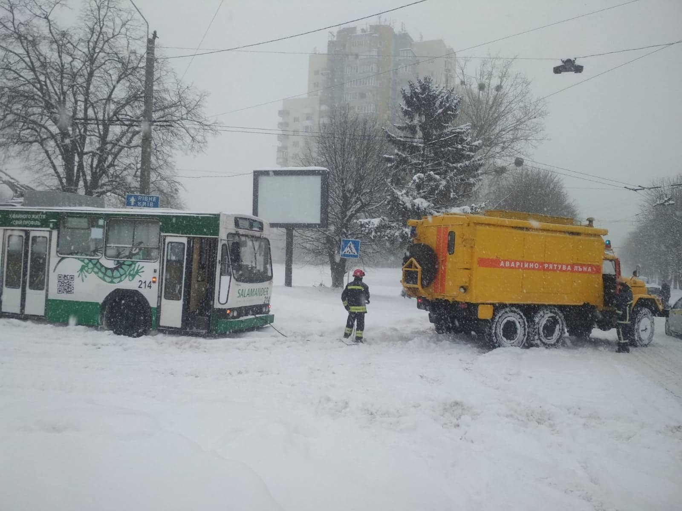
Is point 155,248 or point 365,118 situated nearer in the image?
point 155,248

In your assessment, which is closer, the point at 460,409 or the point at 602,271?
the point at 460,409

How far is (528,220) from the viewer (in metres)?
11.2

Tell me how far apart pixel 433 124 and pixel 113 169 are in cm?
1715

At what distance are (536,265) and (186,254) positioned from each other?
8121 millimetres

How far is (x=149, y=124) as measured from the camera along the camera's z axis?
600 inches

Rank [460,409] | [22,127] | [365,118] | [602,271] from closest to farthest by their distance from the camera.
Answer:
[460,409], [602,271], [22,127], [365,118]

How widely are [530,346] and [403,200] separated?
13.2 meters

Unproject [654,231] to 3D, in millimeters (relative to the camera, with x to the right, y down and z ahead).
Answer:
(30295, -2372, 45219)

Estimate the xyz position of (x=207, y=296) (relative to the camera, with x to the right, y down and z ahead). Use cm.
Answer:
(-297, 92, 1041)

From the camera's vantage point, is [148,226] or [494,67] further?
[494,67]

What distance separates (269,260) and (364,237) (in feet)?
46.5

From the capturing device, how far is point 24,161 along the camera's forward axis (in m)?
22.7

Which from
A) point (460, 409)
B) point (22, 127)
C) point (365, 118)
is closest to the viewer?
point (460, 409)

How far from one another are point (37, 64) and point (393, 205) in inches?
726

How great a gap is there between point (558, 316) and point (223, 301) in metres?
8.09

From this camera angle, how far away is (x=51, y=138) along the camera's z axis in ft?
73.0

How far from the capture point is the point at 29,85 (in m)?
22.0

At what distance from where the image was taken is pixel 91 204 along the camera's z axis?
14.1 metres

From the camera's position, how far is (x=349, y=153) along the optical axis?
26484mm

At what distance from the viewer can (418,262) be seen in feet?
36.9

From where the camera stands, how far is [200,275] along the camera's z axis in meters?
10.5

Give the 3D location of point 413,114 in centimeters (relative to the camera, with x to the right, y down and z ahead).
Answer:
(404, -790, 2612)
